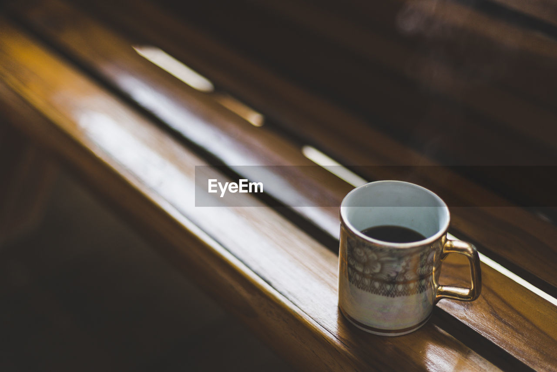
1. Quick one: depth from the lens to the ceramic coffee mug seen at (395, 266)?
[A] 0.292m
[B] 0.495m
B
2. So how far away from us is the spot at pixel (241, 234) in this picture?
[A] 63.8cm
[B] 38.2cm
A
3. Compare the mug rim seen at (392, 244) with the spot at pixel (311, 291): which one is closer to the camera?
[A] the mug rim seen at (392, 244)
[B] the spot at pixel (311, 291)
A
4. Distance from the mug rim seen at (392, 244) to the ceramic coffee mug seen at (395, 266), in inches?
0.7in
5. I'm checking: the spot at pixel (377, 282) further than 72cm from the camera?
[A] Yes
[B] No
B
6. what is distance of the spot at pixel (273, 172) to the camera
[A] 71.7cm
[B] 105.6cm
A
